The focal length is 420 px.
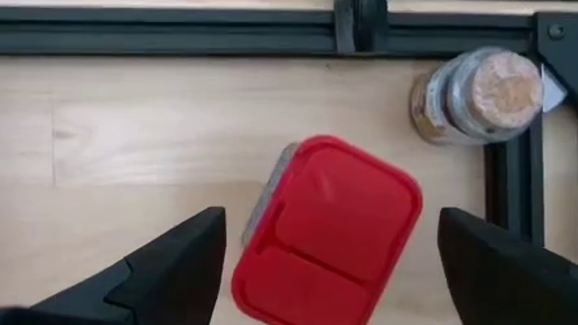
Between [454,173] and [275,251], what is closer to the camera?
[275,251]

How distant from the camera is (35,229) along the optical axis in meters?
0.208

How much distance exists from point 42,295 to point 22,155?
0.230 ft

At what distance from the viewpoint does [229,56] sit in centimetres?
21.3

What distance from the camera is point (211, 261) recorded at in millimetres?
91

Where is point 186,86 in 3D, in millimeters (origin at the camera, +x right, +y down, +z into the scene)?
(-52, -39, 212)

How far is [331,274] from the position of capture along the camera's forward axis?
137 mm

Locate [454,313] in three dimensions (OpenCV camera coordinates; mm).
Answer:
(89, 81, 226)

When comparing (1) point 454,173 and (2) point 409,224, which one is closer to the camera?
(2) point 409,224

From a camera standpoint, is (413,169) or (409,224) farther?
(413,169)

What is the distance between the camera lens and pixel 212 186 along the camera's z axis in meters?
0.214

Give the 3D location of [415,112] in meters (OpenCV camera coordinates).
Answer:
(0.063, -0.025, 0.207)

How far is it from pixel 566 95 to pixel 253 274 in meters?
0.180

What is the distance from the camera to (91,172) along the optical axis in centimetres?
21.0

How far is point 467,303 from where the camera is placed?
92mm

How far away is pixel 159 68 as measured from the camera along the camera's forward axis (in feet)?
0.692

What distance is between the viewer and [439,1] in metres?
0.205

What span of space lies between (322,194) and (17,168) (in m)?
0.161

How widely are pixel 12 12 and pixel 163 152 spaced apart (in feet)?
0.302

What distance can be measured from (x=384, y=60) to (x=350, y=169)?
0.342 ft

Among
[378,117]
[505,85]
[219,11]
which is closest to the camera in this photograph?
[505,85]

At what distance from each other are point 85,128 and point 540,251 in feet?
0.658

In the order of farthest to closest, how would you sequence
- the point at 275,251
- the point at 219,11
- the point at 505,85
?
the point at 219,11, the point at 505,85, the point at 275,251
